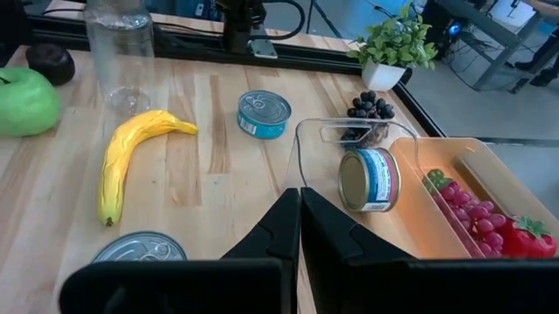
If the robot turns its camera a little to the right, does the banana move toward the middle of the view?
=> no
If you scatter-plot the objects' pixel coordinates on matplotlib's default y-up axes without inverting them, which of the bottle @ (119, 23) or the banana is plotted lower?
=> the bottle
